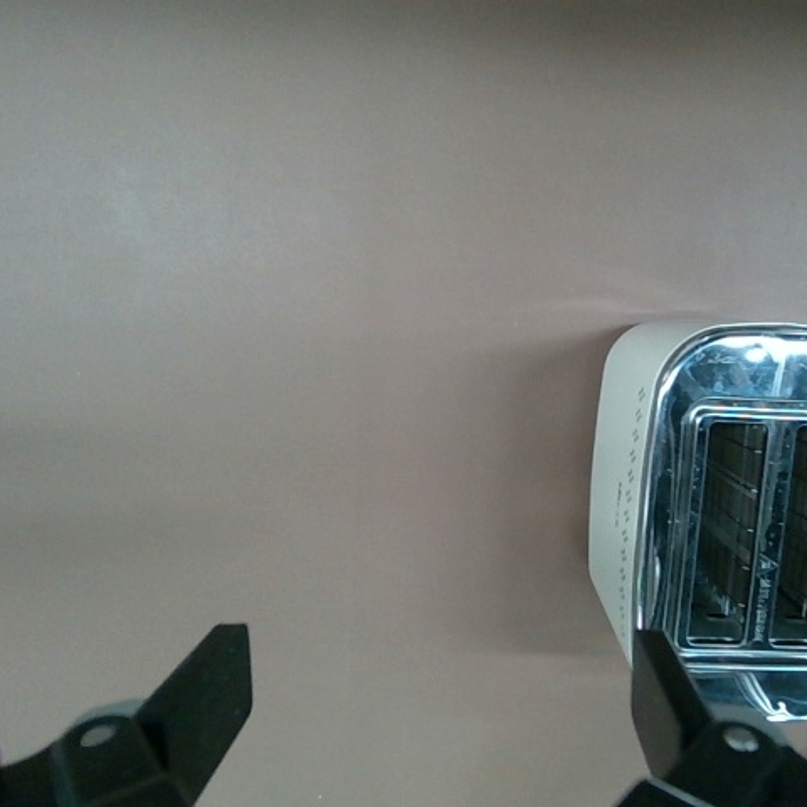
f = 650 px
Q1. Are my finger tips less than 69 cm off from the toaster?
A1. yep

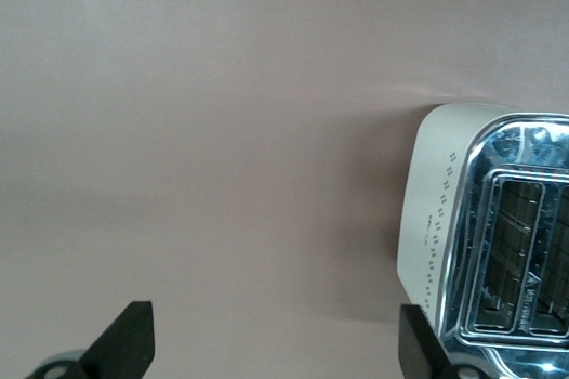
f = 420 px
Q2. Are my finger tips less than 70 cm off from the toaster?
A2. yep

